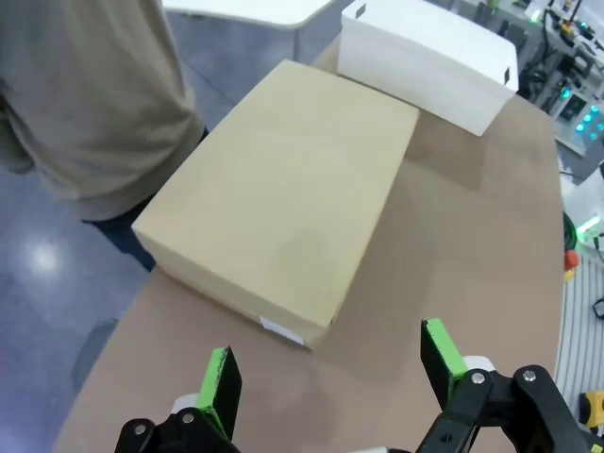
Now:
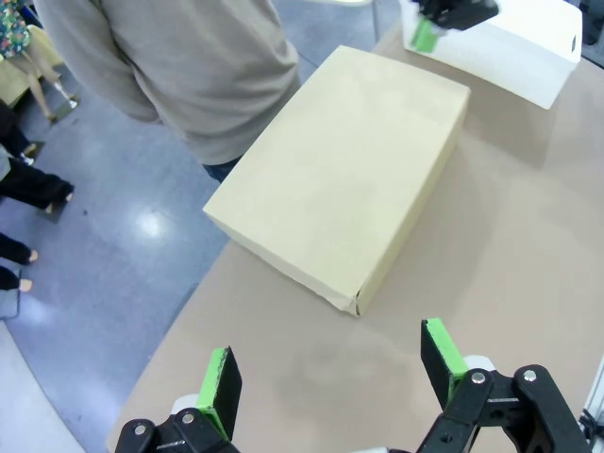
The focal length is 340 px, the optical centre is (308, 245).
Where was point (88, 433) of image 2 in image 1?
out of view
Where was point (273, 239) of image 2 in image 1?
[223, 263]
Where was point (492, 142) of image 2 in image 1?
[429, 166]
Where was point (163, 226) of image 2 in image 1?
[61, 259]
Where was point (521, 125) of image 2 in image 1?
[455, 151]
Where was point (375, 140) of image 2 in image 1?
[329, 156]
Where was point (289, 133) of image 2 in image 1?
[233, 144]
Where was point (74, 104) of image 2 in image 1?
out of view
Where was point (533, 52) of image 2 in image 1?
[473, 80]
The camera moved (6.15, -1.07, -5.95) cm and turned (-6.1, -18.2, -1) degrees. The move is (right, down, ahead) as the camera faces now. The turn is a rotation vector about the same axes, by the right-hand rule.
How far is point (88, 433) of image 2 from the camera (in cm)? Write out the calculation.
Same point in image 1: out of view, so can't triangulate
Depth by eye ≈ 126.0 cm
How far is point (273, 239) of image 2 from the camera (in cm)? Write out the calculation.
Same point in image 1: (223, 263)
Lens distortion: small
Corrected for the turn = (223, 263) rotated by (6.1, 18.2, 1) degrees = (333, 226)
Parallax in x = 333 − 273 = 60 px
Pixels from centre = 333 − 308 = 25 px
Depth = (focal length × move right − pixels from centre × move ahead) ÷ parallax = (340 × 6.15 − 25 × (-5.95)) ÷ 60 = (2091 − (-148.75)) ÷ 60 = 2239.75 ÷ 60 = 37.3 cm
